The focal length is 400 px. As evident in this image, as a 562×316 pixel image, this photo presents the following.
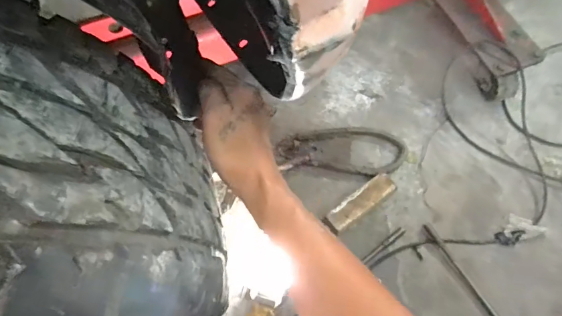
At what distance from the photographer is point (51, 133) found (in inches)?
8.95

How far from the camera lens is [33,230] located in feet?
0.674

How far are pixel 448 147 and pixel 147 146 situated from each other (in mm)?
681

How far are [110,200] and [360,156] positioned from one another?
0.622 m

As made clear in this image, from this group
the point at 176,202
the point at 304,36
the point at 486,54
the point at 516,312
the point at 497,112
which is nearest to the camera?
the point at 304,36

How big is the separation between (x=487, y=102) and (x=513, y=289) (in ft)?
1.312

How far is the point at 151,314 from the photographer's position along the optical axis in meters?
0.267

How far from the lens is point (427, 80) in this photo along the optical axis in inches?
36.25

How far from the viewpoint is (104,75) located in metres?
0.287

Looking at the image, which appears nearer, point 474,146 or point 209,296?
point 209,296

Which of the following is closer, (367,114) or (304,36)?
(304,36)

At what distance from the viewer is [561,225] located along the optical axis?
74.1 cm

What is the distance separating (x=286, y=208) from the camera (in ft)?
1.074

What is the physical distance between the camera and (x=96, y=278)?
0.221 m

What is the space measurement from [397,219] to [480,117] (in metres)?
0.313

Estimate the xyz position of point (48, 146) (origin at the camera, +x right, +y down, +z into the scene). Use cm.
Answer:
(-12.8, -0.6, 22.1)

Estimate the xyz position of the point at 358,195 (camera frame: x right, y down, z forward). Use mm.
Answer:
(144, 71, 749)

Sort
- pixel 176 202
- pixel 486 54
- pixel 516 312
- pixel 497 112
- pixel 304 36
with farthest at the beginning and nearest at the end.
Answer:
pixel 497 112
pixel 486 54
pixel 516 312
pixel 176 202
pixel 304 36

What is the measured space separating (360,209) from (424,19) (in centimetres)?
55.3

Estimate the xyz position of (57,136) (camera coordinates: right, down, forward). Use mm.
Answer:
(-128, -12, 230)

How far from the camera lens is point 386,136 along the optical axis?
0.802 metres

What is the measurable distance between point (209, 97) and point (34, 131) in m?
0.162
